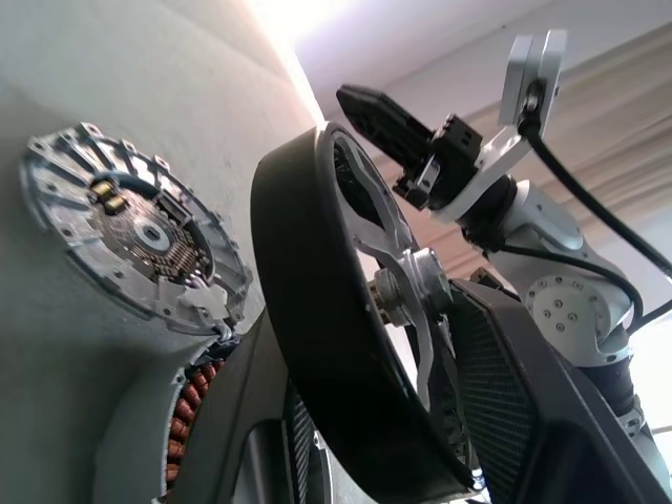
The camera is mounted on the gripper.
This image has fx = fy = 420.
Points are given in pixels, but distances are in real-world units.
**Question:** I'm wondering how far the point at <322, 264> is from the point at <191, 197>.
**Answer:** distance from the point at <191, 197> to the point at <322, 264> is roughly 13.9 cm

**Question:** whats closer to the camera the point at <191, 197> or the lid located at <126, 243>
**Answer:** Of the point at <191, 197> and the lid located at <126, 243>, the one in front from the camera's view is the lid located at <126, 243>.

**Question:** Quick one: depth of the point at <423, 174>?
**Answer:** Looking through the camera, the point at <423, 174> is about 24.7 cm away.

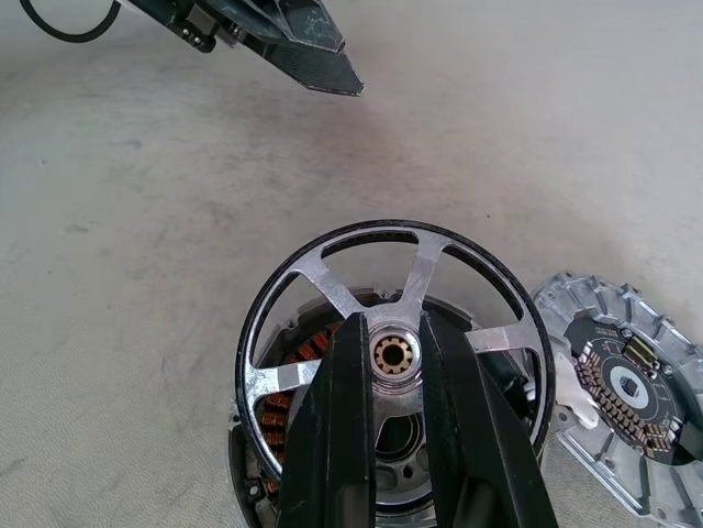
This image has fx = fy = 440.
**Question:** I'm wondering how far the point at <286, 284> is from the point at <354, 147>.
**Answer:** distance from the point at <354, 147> to the point at <286, 284> is roughly 13.8 cm

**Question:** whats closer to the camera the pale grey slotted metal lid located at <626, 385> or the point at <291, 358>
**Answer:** Of the pale grey slotted metal lid located at <626, 385> and the point at <291, 358>, the one in front from the camera's view is the point at <291, 358>.

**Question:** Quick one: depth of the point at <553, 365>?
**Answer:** Looking through the camera, the point at <553, 365> is about 10.2 cm away.

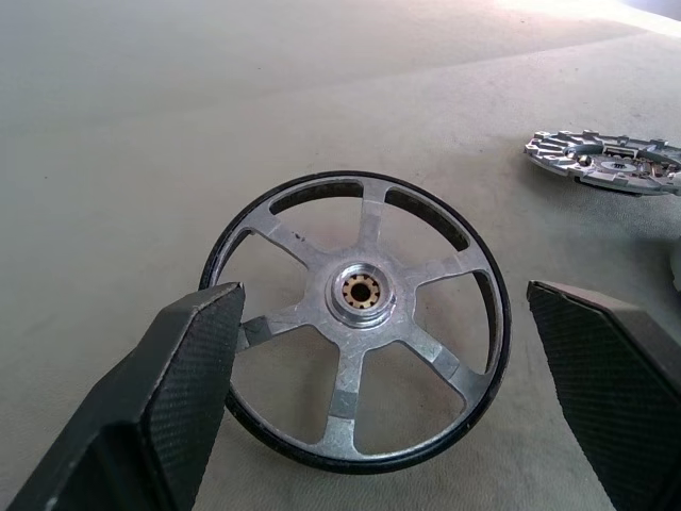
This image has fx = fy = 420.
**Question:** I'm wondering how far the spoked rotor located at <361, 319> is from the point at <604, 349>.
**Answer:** distance from the point at <604, 349> to the spoked rotor located at <361, 319> is roughly 5.3 cm

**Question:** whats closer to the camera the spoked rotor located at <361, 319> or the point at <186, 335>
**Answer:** Of the spoked rotor located at <361, 319> and the point at <186, 335>, the one in front from the camera's view is the point at <186, 335>.

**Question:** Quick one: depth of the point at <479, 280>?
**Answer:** Looking through the camera, the point at <479, 280> is about 12.0 cm away.

